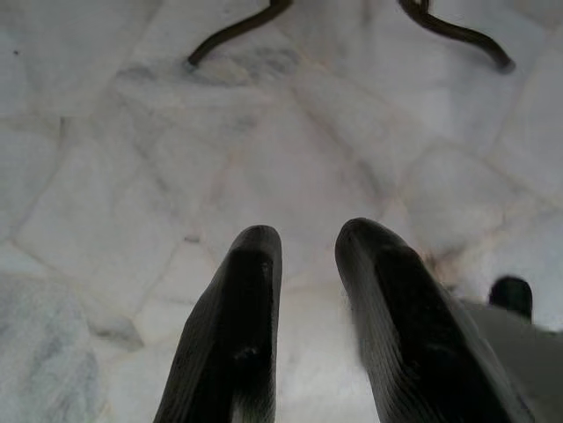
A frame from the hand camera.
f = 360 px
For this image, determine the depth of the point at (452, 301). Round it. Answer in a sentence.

The point at (452, 301) sits about 0.07m away.

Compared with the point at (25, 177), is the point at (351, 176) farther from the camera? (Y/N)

N

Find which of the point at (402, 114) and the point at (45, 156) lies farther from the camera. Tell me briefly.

The point at (45, 156).

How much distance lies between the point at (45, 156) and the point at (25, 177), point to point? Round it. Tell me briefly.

Close to 0.07m.

